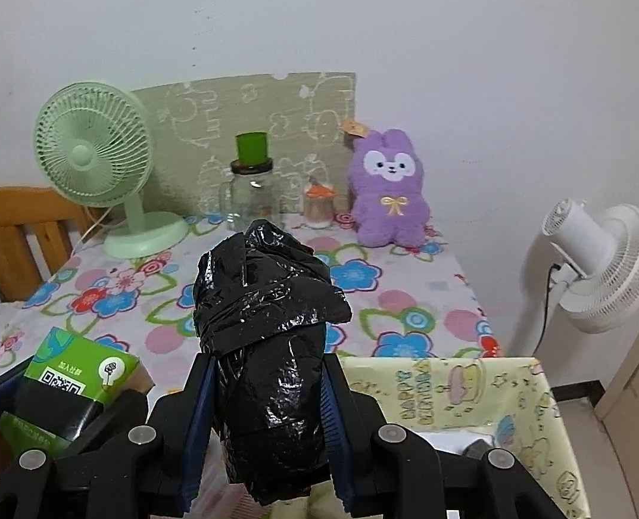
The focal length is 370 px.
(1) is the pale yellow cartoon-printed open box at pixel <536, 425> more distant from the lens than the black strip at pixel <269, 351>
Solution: yes
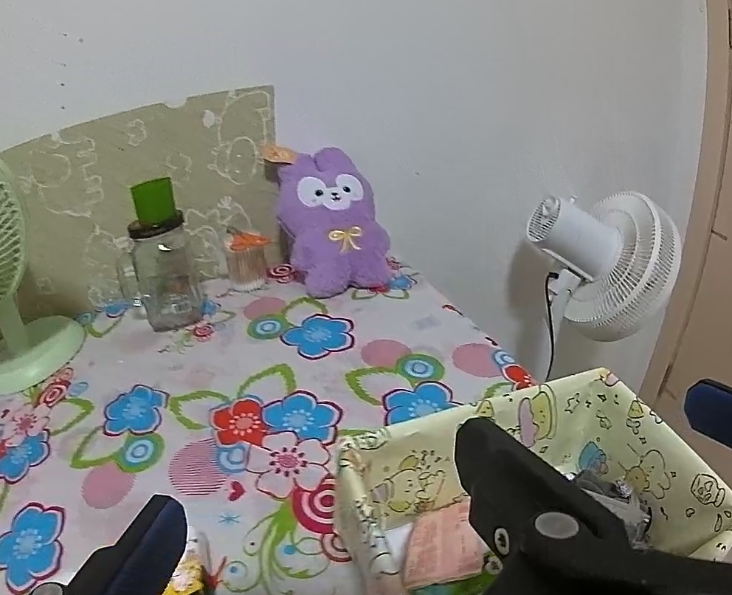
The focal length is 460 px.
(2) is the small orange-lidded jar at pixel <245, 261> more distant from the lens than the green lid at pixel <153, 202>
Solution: yes
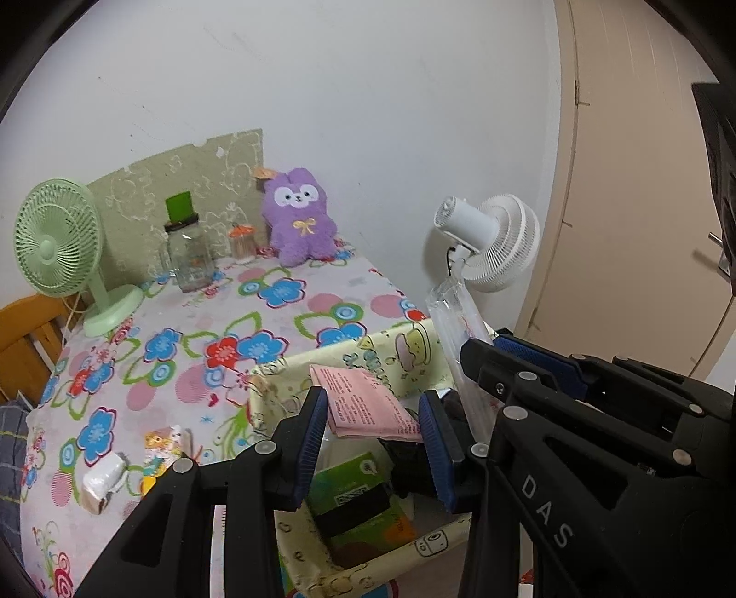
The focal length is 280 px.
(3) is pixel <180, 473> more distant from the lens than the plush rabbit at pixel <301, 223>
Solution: no
